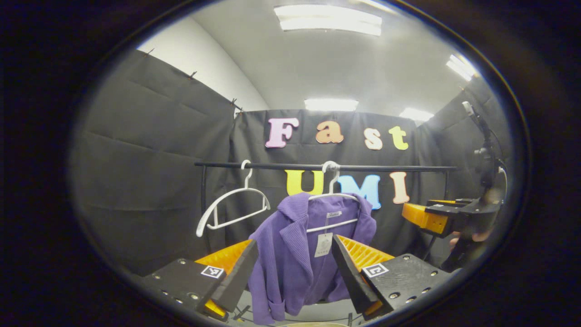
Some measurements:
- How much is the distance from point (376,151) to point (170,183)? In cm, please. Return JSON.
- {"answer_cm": 156.6}
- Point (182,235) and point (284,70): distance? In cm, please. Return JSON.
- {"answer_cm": 293.8}
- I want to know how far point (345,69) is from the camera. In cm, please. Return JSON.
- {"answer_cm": 189.8}
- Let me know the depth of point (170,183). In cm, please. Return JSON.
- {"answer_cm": 64.4}
